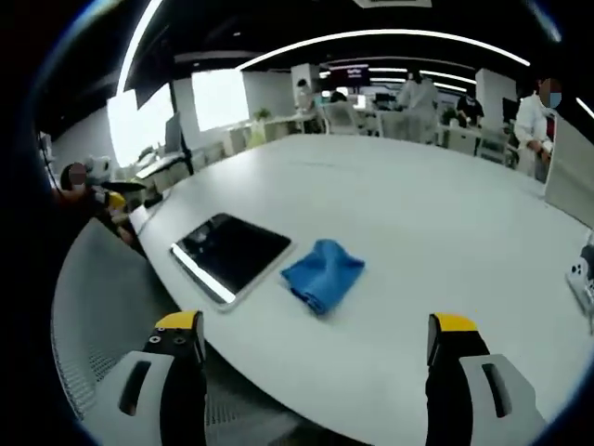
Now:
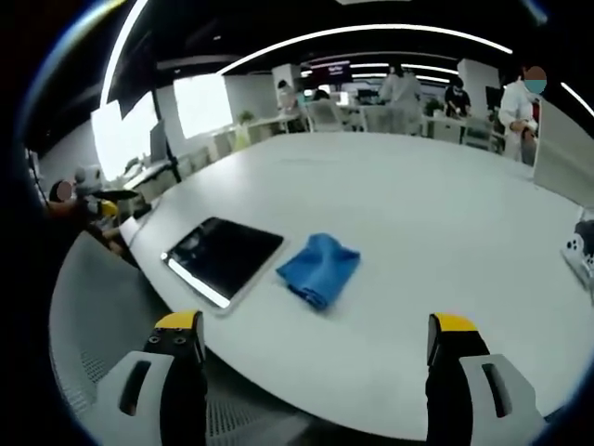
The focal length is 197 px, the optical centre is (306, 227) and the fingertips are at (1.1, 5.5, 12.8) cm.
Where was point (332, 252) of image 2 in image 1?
[337, 259]
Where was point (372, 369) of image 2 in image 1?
[367, 375]
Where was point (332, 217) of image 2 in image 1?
[340, 223]
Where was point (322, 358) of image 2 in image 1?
[318, 361]
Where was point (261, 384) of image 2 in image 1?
[260, 385]
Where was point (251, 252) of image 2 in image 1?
[258, 249]
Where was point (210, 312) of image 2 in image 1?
[213, 308]
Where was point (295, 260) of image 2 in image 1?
[300, 264]
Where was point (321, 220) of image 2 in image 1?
[329, 225]
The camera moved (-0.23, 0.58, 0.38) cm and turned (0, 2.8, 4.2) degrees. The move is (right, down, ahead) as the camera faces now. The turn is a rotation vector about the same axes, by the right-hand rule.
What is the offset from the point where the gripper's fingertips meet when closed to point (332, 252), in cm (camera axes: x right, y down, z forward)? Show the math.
Same point in image 1: (337, 259)
Lens distortion: small
Without the rotation = (337, 259) rotated by (0, -2.8, -4.2) degrees = (329, 257)
Disparity in y = 257 - 252 = 5 px, too small to triangulate
Depth ≈ 25.7 cm
Right of the camera = (x - centre x) * depth / focal length = (332 - 306) * 25.7 / 197 = 3.4 cm
Down from the camera = (y - centre y) * depth / focal length = (252 - 227) * 25.7 / 197 = 3.3 cm
Offset = (right, down, depth) - fingertips = (3.4, 3.3, 25.7) - (1.1, 5.5, 12.8) = (2.3, -2.2, 12.9) cm
Between the fingers? no
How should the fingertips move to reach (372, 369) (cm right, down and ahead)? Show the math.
Same point in image 1: (367, 375)
Lens distortion: too large to triangulate
Depth ≈ 14.2 cm
Right of the camera ≈ 6.3 cm
Down from the camera ≈ 13.3 cm
Offset = (right, down, depth) - fingertips = (6.3, 13.3, 14.2) - (1.1, 5.5, 12.8) = (5.2, 7.8, 1.4) cm
Between the fingers? no
